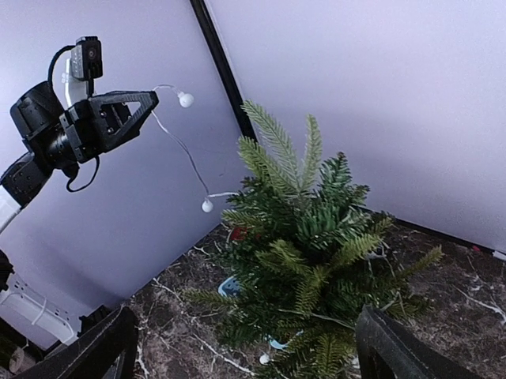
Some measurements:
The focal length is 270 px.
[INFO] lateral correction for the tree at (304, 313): right
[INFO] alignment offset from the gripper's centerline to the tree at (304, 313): right by 4.3 cm, down by 7.5 cm
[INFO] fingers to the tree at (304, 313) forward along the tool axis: 6.5 cm
